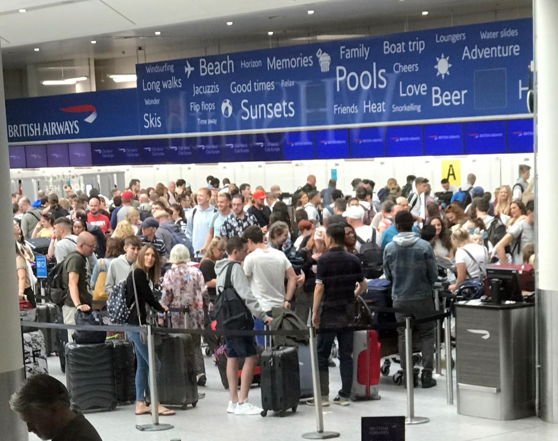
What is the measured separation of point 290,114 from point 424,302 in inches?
348

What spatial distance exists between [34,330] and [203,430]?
7.78 feet

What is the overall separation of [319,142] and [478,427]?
9731mm

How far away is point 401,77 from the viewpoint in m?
14.9

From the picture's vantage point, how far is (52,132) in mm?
21375

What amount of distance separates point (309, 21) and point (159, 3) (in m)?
2.76

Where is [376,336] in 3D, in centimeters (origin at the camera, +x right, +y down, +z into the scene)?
(91, 109, 787)

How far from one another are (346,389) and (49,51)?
14172 mm

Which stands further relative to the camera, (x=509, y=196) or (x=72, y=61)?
(x=72, y=61)

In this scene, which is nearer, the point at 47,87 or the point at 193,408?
the point at 193,408

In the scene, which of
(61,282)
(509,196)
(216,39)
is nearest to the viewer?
(61,282)

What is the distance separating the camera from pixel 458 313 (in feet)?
23.9

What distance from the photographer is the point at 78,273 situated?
8516mm

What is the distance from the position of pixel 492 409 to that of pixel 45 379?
468 cm

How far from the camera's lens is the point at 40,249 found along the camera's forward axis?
12.5 metres

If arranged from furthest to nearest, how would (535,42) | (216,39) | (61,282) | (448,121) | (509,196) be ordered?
1. (216,39)
2. (448,121)
3. (509,196)
4. (61,282)
5. (535,42)

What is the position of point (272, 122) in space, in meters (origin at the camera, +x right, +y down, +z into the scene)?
(-0.13, -1.97, 16.84)

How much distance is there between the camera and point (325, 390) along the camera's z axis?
24.9 ft

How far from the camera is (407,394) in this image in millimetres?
7414

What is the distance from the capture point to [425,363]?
8.30 m

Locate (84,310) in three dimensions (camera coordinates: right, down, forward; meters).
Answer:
(-1.94, 0.90, 8.42)

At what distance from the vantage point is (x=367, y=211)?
1273 cm

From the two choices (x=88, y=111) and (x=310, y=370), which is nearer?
(x=310, y=370)
